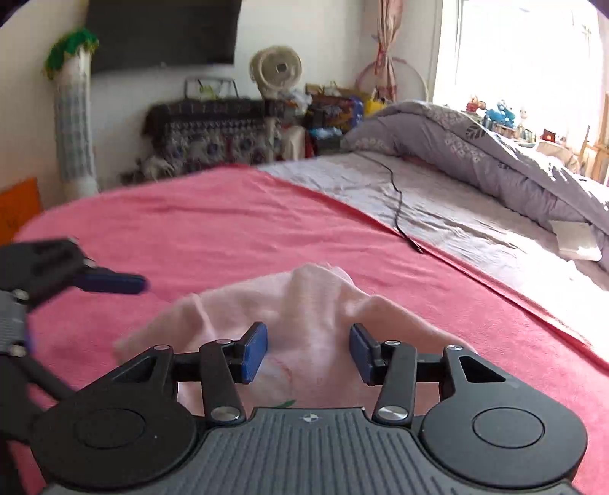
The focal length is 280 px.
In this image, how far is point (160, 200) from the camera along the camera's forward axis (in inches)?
16.32

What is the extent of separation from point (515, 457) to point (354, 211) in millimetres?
454

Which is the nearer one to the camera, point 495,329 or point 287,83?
point 495,329

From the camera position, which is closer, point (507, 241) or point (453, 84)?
point (507, 241)

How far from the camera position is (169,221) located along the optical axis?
376 mm

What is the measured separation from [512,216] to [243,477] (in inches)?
33.83

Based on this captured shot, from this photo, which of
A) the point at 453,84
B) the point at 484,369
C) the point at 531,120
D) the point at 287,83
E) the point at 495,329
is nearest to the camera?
the point at 484,369

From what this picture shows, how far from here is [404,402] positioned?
0.199 ft

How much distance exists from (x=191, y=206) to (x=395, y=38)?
2.494m

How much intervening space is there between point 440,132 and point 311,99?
1.234 metres

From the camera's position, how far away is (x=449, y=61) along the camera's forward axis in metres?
2.063

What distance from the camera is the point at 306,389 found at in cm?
14.0

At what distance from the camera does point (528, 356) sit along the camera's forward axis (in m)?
0.232

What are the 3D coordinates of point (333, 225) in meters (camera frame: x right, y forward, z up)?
(0.035, 0.429, 0.056)

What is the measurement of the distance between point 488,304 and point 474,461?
0.329 meters

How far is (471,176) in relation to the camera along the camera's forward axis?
0.749 m

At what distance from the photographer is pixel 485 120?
2121 mm

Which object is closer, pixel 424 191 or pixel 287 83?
pixel 424 191

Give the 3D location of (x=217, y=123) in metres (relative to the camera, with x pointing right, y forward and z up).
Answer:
(-0.473, 1.283, 0.713)

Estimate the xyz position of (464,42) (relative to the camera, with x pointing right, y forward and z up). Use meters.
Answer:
(1.595, 1.936, 2.275)

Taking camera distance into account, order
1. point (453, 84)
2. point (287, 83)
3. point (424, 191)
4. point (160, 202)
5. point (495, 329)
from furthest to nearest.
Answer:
point (453, 84) > point (287, 83) > point (424, 191) > point (160, 202) > point (495, 329)

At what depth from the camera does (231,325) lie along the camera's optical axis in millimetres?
166

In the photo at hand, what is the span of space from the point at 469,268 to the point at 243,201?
0.374 metres
